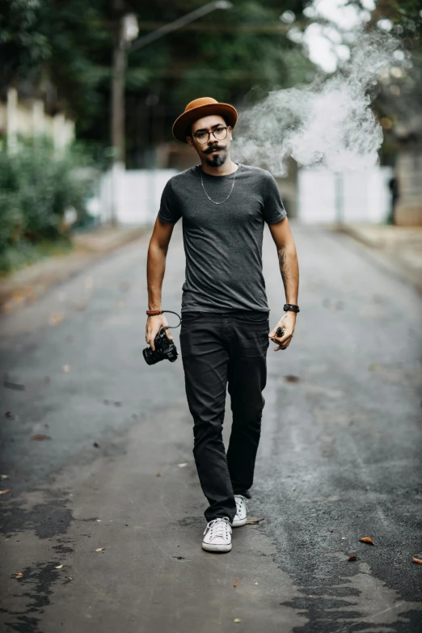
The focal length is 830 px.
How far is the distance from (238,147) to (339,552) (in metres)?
6.18

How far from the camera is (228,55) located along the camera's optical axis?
37.5 m

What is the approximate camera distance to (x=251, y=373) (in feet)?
14.3

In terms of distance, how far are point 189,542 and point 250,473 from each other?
0.55 m

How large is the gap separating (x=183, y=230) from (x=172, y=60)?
120 feet

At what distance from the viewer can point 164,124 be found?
41750 mm

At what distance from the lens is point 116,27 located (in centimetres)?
2884

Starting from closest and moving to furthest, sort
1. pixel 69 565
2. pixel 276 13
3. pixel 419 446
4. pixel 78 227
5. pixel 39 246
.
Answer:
pixel 69 565 → pixel 419 446 → pixel 39 246 → pixel 78 227 → pixel 276 13

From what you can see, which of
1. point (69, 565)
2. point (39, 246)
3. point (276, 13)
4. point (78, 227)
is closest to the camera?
point (69, 565)

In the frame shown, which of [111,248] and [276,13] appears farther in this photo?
[276,13]

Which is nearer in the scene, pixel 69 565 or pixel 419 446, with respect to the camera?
pixel 69 565

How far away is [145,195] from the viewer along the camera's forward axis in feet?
130

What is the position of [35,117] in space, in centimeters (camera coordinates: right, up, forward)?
(-521, 589, 2452)

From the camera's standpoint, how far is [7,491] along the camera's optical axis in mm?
5141

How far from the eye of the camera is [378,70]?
6.65 meters

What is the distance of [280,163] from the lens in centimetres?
623

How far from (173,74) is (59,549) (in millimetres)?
36371

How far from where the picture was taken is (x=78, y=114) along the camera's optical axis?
30.1m

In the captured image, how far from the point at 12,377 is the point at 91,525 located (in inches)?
164

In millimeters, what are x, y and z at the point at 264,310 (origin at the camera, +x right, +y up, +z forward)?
(282, 30, 4340)

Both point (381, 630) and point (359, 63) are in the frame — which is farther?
point (359, 63)

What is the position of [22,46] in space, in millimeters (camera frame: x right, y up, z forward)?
(-3249, 4648, 14250)

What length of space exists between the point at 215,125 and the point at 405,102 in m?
19.7
